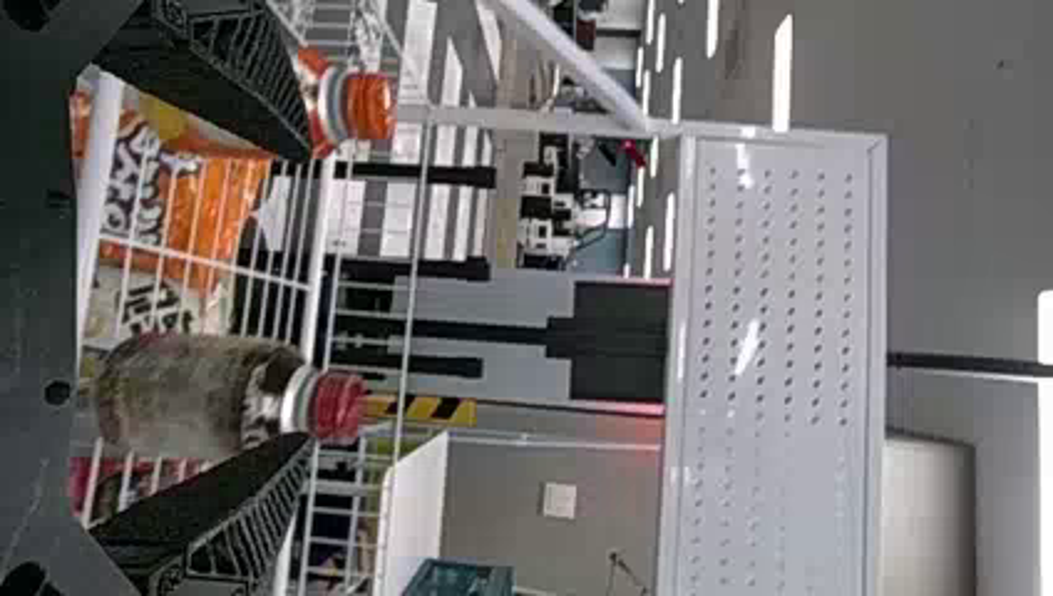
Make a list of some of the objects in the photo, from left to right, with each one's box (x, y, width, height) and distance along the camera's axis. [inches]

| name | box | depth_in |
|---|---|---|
| clear bottle with red cap | [92, 335, 273, 124] | 10.5 |
| bottle with orange cap | [139, 47, 256, 112] | 11.5 |
| white perforated metal panel | [658, 139, 226, 457] | 18.9 |

